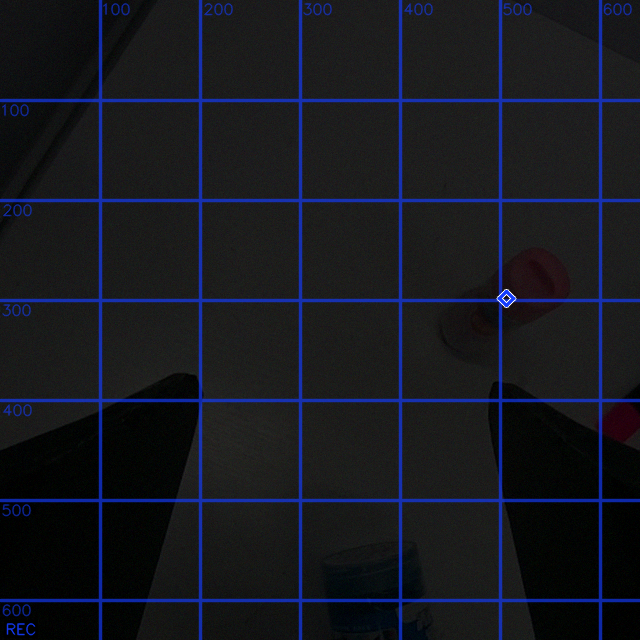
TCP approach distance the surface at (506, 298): 146 mm.
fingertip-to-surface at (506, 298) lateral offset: 94 mm to the right.
